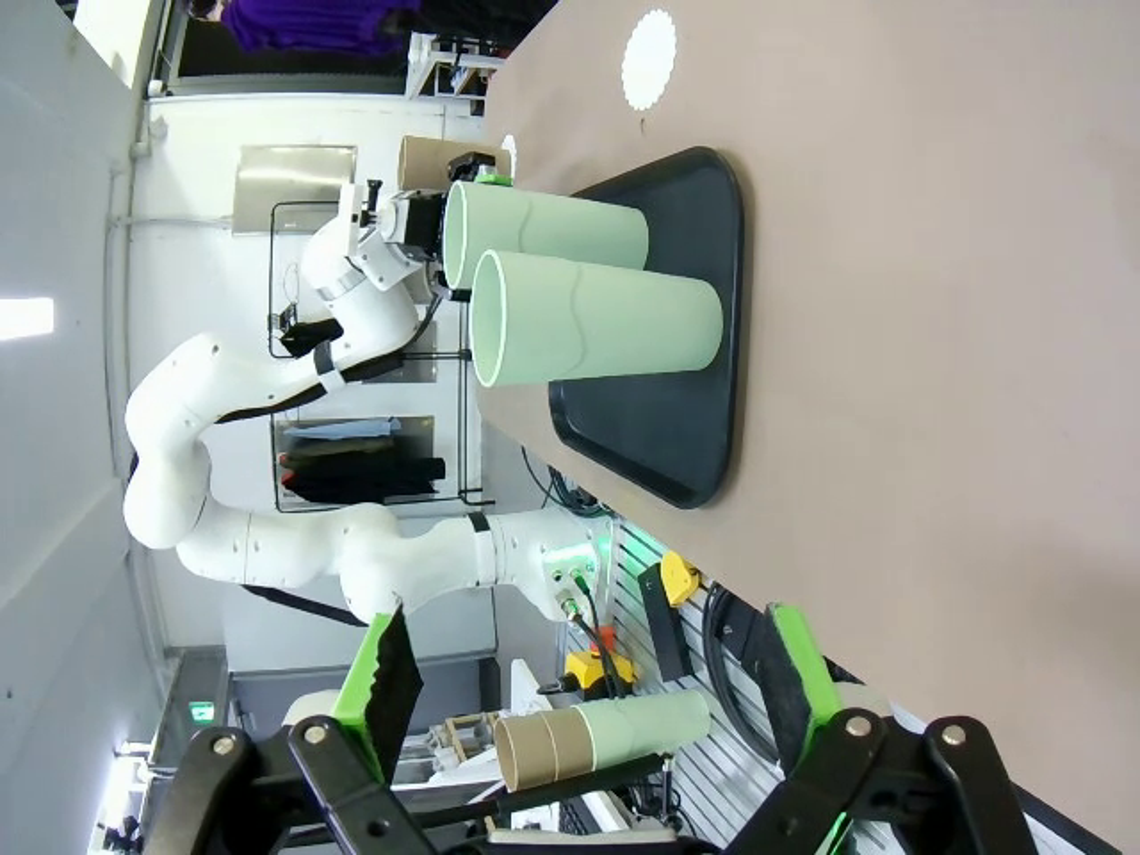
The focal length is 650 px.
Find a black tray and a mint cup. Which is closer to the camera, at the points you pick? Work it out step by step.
Black tray: at (659, 428), depth ≈ 52.0 cm
Mint cup: at (553, 319), depth ≈ 37.4 cm
Comparison: 37.4 < 52.0
Answer: mint cup
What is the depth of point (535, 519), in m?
0.980
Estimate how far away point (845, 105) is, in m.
0.304
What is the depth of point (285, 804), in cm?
9.2
